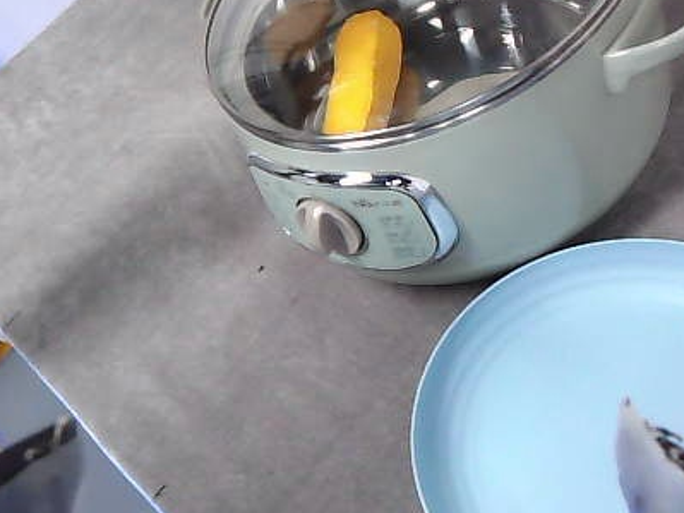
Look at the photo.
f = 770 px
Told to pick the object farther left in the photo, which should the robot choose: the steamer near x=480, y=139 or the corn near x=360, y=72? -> the corn
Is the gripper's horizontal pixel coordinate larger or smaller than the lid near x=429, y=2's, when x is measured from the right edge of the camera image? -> larger
